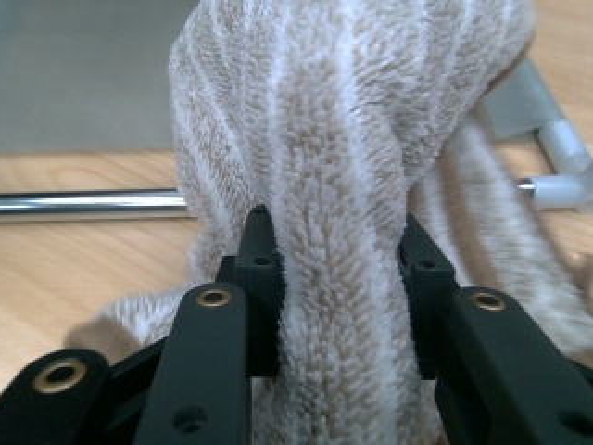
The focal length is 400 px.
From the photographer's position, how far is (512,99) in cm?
16.8

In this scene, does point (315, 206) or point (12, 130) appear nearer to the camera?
point (315, 206)

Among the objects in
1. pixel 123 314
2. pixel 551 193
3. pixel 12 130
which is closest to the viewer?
pixel 123 314

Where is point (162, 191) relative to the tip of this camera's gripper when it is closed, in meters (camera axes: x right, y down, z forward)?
(-0.055, -0.017, 0.027)

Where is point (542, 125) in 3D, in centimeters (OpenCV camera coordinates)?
(9.7, -3.8, 15.9)

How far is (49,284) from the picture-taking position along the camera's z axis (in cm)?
12.4

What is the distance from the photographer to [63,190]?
0.468 feet

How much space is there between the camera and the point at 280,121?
82mm

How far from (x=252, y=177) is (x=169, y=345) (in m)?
0.04

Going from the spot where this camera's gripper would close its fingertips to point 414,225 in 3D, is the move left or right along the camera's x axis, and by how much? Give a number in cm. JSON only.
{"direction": "right", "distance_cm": 1.8}

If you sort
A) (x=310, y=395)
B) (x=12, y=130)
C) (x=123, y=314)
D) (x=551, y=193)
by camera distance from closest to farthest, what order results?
1. (x=310, y=395)
2. (x=123, y=314)
3. (x=551, y=193)
4. (x=12, y=130)

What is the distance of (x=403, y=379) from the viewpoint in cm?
7.3

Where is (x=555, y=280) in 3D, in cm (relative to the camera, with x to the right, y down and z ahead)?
(6.4, 1.5, 10.0)

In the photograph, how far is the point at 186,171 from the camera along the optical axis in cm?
10.5

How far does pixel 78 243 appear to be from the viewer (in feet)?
0.43

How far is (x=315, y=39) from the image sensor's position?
0.272 feet

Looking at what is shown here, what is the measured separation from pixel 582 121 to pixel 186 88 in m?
0.16

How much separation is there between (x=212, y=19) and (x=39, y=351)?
101 millimetres

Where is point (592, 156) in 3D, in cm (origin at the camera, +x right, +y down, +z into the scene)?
(11.3, -2.5, 15.4)

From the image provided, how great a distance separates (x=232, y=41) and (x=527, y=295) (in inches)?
3.65

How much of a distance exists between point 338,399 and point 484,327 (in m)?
0.03

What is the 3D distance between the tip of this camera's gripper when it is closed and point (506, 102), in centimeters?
11.2

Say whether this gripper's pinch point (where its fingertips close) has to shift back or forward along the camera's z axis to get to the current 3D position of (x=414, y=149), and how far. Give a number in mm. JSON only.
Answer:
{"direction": "back", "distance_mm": 21}

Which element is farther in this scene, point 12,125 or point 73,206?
point 12,125

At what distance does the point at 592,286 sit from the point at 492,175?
0.165ft

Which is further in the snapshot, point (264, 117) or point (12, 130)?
point (12, 130)

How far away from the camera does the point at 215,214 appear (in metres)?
0.10
